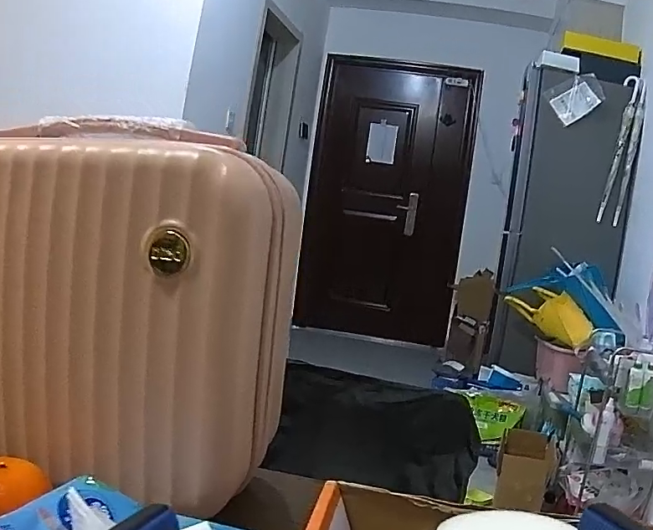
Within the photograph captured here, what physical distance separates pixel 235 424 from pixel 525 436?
6.567 feet

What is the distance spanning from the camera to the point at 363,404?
1148 mm

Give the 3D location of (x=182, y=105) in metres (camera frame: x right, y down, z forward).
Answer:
(-0.612, -0.689, 2.567)

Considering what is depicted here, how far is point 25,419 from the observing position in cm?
36.2

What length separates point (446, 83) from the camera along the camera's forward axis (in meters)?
4.52

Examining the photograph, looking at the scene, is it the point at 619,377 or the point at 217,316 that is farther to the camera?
the point at 619,377

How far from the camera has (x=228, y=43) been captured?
2.94m

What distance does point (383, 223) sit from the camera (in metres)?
4.69

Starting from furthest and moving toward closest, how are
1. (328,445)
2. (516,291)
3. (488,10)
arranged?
(488,10) > (516,291) > (328,445)

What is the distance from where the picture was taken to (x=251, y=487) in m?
0.44

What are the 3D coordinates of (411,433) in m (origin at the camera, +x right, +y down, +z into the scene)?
(0.152, 0.301, 1.090)

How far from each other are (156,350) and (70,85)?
270.7 cm

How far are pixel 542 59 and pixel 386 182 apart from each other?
2.04 meters

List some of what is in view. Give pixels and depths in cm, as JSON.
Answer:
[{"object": "ribbed pink suitcase", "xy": [83, 300], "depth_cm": 34.8}, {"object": "orange", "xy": [1, 488], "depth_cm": 29.7}]

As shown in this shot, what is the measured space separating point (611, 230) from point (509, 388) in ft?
2.92

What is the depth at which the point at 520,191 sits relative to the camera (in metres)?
2.79

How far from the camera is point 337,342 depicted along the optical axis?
4.55 m
